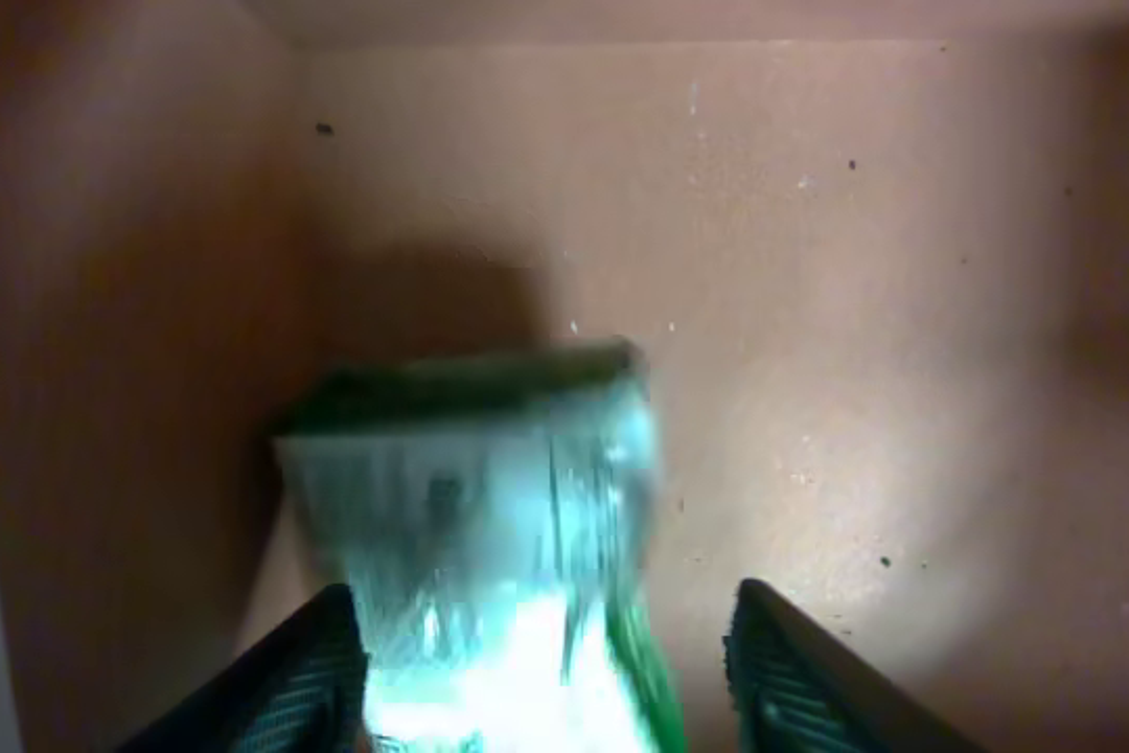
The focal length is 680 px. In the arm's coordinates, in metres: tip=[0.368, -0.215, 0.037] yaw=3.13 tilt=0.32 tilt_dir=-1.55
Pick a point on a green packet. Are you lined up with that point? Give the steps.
Green packet: pixel (477, 503)
Spot straight below the gripper: (545, 588)
Offset right in the image ~ -0.010 m
Offset up in the image ~ 0.014 m
Image right, in the arm's axes = (cos(yaw), sin(yaw)) = (cos(3.13), sin(3.13)) = (-1.000, 0.012)
Image up, in the arm's axes = (-sin(yaw), cos(yaw)) = (-0.012, -1.000)
Move = offset right * image right + offset up * image up = -0.010 * (-1.000, 0.012) + 0.014 * (-0.012, -1.000) = (0.010, -0.014) m
New position = tip + move = (0.368, -0.215) + (0.010, -0.014) = (0.378, -0.229) m
Length of the move = sqrt(0.010**2 + (-0.014)**2) = 0.017 m
Lined up (within 0.02 m)? 0.017 < 0.02, so yes
